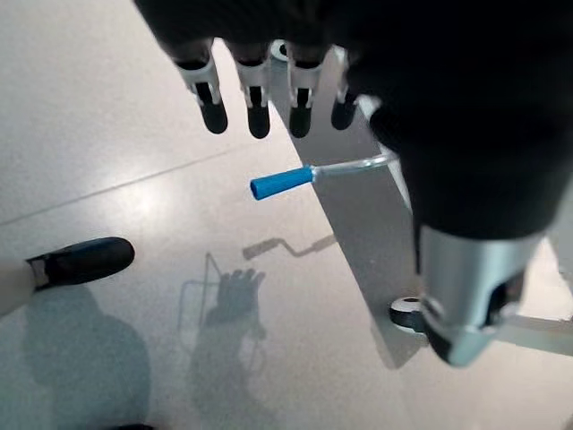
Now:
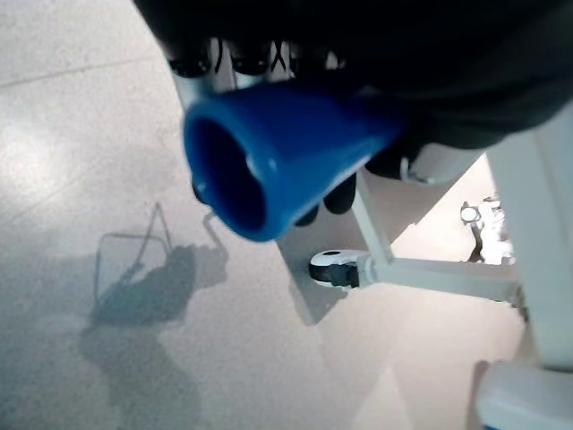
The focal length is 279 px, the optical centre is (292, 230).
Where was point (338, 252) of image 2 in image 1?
[417, 299]
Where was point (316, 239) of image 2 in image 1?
[397, 286]
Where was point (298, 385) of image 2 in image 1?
[380, 427]
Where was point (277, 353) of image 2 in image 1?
[360, 391]
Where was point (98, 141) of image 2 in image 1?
[234, 204]
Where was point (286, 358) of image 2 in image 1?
[368, 398]
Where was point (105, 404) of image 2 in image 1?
[224, 410]
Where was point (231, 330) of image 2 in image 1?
[321, 362]
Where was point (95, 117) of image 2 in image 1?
[233, 188]
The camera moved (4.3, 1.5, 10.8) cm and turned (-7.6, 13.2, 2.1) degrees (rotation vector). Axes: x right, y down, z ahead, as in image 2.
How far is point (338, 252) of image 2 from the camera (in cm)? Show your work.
Same point in image 1: (417, 299)
Lens distortion: small
With the camera's turn undone = (417, 299) rotated by (7.6, -13.2, -2.1) degrees = (346, 254)
Shift in x = 346 - 338 = 8 px, too small to triangulate
Depth by eye ~ 60.5 cm
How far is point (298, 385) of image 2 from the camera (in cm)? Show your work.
Same point in image 1: (380, 427)
Lens distortion: small
With the camera's turn undone = (380, 427) rotated by (7.6, -13.2, -2.1) degrees = (315, 367)
Shift in y = 367 - 385 = -18 px
Pixels from centre = 367 - 230 = 137 px
Depth = (focal length * move down - pixels from centre * move ahead) / shift = (279 * 1.5 - 137 * 10.8) / (-18) = (418.5 - 1479.6) / (-18) = -1061.1 / (-18) = 58.9 cm
